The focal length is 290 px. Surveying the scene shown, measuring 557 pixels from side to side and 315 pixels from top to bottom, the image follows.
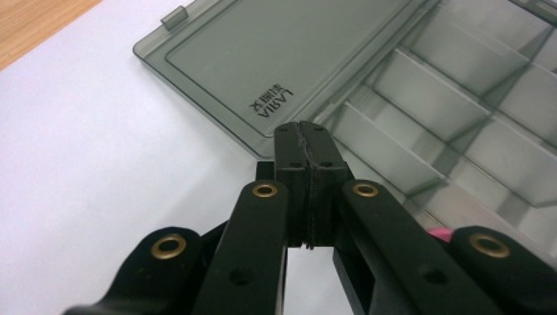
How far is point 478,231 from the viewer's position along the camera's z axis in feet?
0.21

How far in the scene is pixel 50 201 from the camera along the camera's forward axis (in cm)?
17.3

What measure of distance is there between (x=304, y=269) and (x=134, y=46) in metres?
0.20

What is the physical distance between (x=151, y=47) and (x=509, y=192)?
265 mm

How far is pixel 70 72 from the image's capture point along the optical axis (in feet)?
0.67

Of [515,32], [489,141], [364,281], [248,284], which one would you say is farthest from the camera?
[515,32]

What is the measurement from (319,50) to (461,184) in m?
0.14

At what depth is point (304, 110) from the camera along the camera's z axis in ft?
0.57

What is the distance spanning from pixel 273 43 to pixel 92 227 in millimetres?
174

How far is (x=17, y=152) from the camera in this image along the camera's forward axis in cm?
18.3

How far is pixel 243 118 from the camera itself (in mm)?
178

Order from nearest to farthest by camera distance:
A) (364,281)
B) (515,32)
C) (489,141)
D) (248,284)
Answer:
(248,284), (364,281), (489,141), (515,32)

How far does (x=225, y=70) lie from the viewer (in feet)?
0.67

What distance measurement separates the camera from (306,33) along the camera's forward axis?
0.22 metres

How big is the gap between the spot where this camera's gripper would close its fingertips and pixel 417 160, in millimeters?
68

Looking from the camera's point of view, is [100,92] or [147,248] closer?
[147,248]

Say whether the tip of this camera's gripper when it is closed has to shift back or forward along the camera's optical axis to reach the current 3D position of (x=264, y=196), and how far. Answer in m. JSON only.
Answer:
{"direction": "back", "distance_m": 0.036}

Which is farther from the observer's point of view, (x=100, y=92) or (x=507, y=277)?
(x=100, y=92)

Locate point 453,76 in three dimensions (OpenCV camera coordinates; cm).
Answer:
(12.8, -5.9, 20.6)

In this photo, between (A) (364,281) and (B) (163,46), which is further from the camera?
(B) (163,46)

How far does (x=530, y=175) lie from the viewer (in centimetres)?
16.3

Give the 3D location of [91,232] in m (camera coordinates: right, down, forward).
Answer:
(-0.111, 0.045, 0.168)

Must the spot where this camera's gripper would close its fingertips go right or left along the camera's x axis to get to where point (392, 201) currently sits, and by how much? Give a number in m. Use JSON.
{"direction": "right", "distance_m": 0.019}

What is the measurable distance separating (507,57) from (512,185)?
0.08 m

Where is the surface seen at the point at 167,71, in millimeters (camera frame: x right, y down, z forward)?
(-80, -62, 205)

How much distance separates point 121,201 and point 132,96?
2.92 inches

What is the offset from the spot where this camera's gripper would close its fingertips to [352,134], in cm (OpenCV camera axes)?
(3.4, -1.6, 5.7)
